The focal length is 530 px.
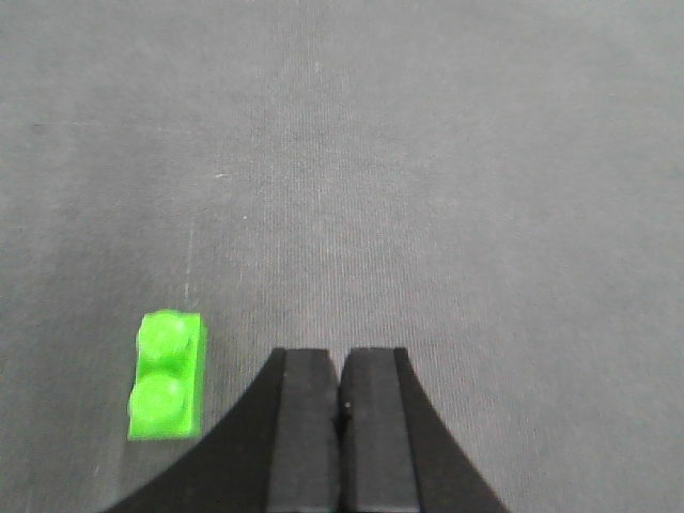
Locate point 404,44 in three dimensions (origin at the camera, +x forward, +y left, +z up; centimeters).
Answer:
(44.3, -6.3, 15.6)

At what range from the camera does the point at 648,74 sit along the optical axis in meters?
0.459

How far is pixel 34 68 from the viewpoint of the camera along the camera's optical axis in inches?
15.57

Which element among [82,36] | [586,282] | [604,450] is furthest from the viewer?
[82,36]

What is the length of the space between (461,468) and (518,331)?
0.302 meters

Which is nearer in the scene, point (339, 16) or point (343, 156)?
point (343, 156)

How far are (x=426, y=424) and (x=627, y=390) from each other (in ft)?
1.069

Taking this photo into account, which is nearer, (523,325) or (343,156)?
(523,325)

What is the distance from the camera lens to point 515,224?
38.8 centimetres

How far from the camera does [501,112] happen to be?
426 millimetres

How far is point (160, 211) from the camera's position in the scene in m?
0.362

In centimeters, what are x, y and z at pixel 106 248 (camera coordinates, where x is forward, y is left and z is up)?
(34.7, 14.5, -1.1)

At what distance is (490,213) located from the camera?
1.276 feet

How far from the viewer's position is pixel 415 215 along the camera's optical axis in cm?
38.2

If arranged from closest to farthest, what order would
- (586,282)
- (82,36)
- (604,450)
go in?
(604,450)
(586,282)
(82,36)

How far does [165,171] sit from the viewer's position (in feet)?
1.225

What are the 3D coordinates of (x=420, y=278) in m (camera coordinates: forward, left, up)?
(0.363, -0.063, -0.032)

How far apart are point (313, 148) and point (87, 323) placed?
7.60 inches

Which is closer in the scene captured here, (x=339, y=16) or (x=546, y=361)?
(x=546, y=361)

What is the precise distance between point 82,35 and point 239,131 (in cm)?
14.7

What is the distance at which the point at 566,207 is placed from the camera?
398 millimetres

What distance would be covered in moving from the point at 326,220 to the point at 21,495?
239 millimetres

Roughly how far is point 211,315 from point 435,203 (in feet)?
0.581
